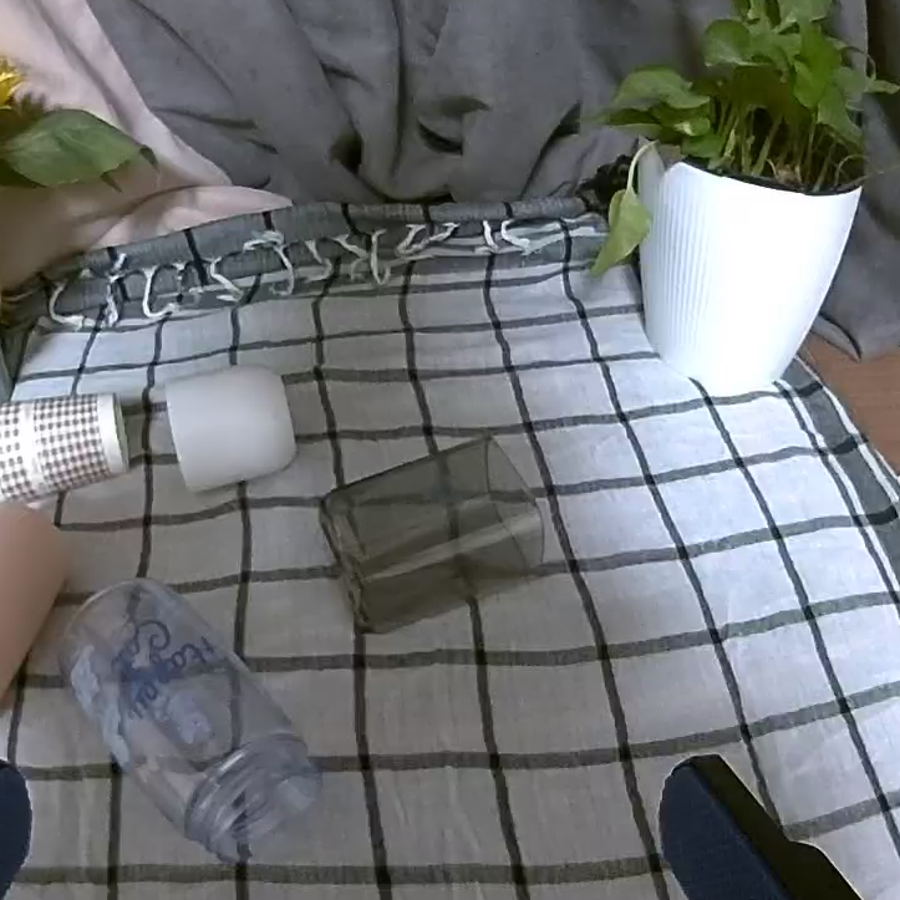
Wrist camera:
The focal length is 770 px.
Input: If the photo is revealed on screen with an upward wipe, which of the white potted plant or the checked paper cup at [42, 441] shows up first?
Output: The checked paper cup
Input: If the arm picks up objects in order from the left of the image to the right, which does it grab first, the checked paper cup at [42, 441] or the white potted plant?
Output: The checked paper cup
Input: From the middle of the image, which direction, left or right, should a sideways sweep go so that it reaches the border having never met the white cup at [227, 431]?
Output: Right
Input: To bring the checked paper cup at [42, 441] toward the white potted plant, should the gripper drag it rightward in the image?
Output: Yes
